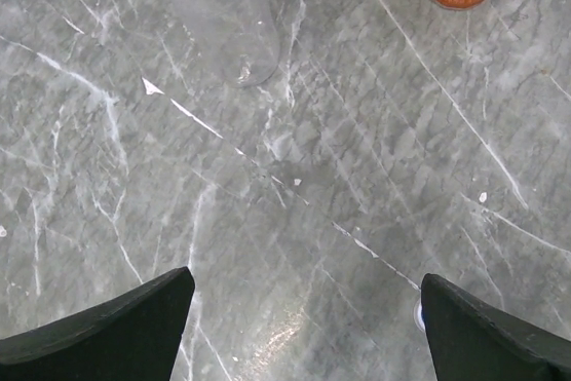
How far from the camera would you say the bottle at (245, 49) is? 34.9 centimeters
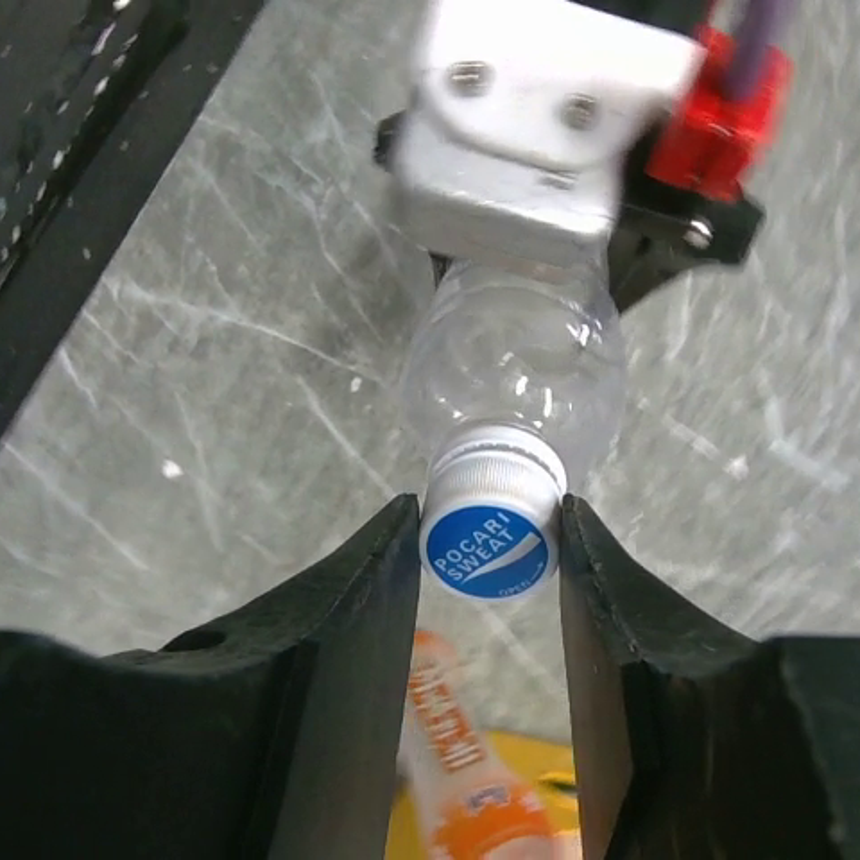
How far from the camera would you say the orange bottle at (477, 814) is? 31.2 centimeters
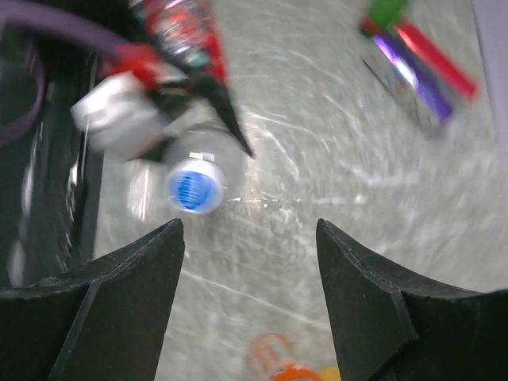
How far from the camera would you say the cap at (194, 184) is? 18.9 centimeters
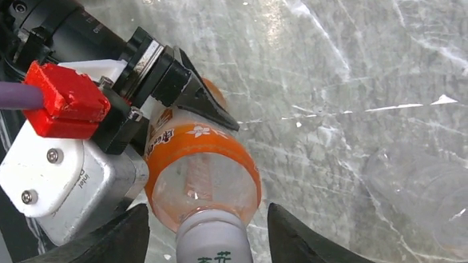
How far from the camera would you say the bottle at (204, 189) is? 14.4 centimeters
